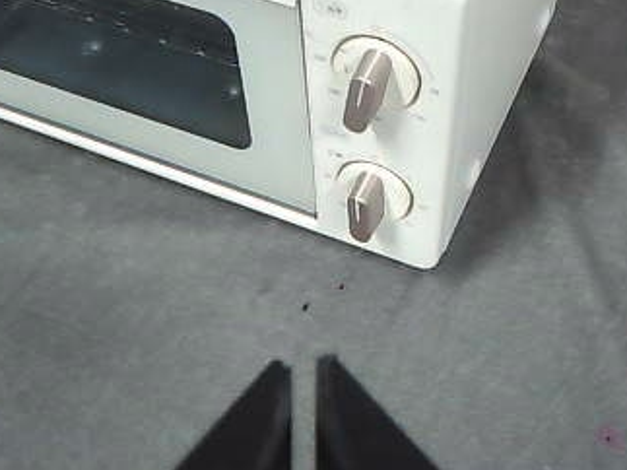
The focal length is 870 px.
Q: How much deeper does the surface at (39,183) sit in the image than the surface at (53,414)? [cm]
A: By about 8.3cm.
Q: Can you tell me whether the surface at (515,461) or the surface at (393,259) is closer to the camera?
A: the surface at (515,461)
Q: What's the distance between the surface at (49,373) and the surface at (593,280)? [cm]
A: Approximately 28.1cm.
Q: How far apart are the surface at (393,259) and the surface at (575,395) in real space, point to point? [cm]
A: My estimate is 11.3cm.
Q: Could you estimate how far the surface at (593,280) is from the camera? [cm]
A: Depth: 45.8cm.
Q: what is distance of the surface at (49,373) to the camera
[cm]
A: Close to 44.3cm.
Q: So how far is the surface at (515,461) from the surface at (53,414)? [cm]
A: They're about 21.9cm apart.
